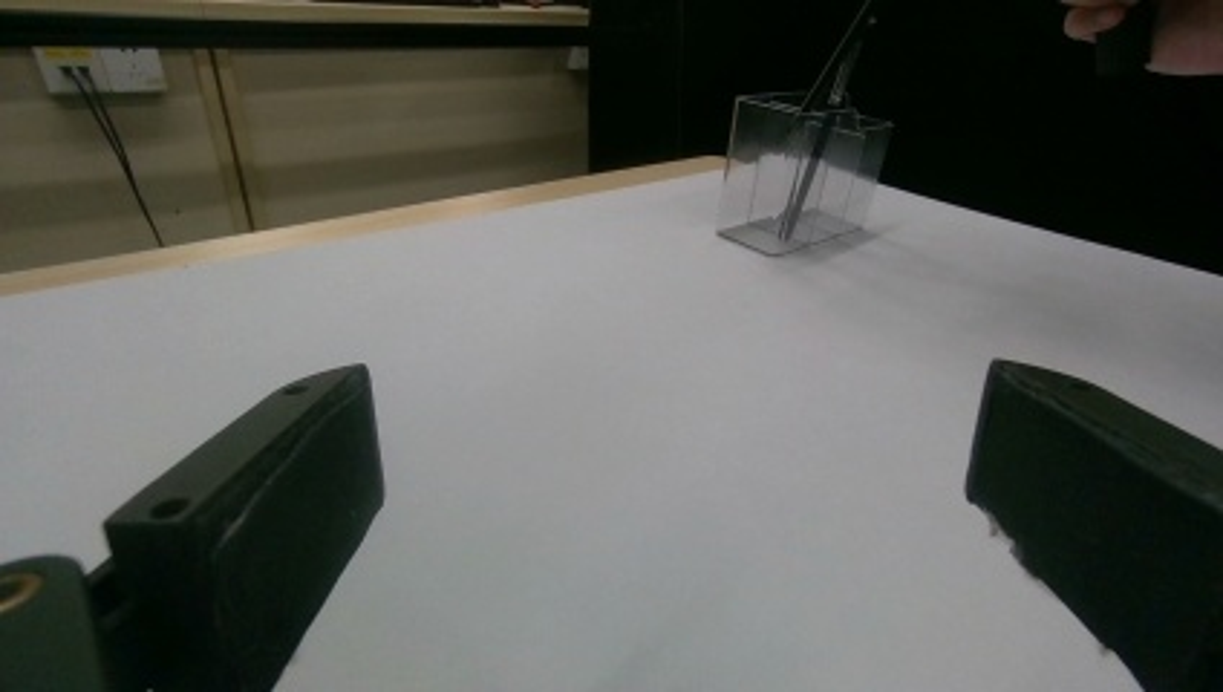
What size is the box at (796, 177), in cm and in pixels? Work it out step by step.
Physical size ≈ 9.8 cm
Edge pixels: (774, 256), (814, 114)
Apparent size = √((814 - 774)² + (256 - 114)²) = 148 px
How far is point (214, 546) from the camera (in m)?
0.057
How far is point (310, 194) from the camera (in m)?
1.481
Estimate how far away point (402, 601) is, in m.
0.188
